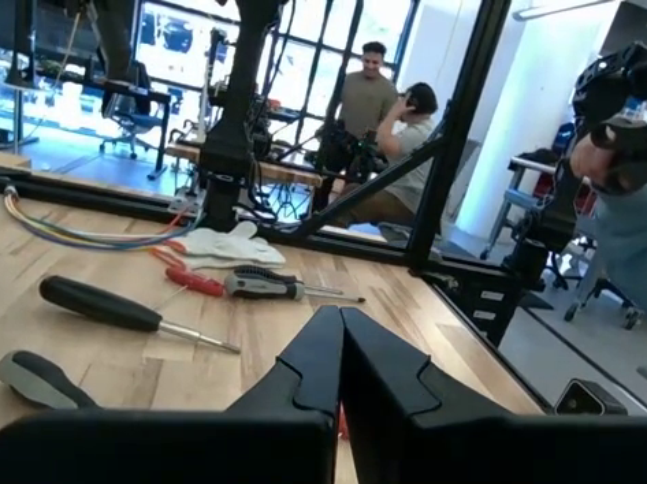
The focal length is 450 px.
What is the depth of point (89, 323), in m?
0.42
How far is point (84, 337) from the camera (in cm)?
39.7
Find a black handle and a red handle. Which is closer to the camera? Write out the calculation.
Black handle: at (75, 296), depth ≈ 41.4 cm
Red handle: at (185, 278), depth ≈ 53.3 cm
Comparison: 41.4 < 53.3
Answer: black handle
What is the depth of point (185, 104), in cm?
389.5
